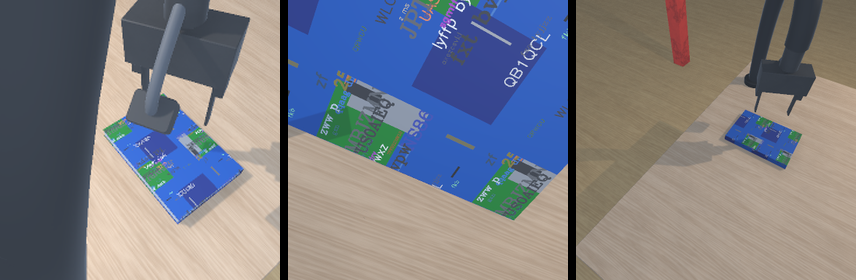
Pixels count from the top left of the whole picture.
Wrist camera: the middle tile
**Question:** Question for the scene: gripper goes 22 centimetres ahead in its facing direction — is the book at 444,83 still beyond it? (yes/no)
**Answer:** no

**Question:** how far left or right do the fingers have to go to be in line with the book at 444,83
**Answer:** 1.1 centimetres right

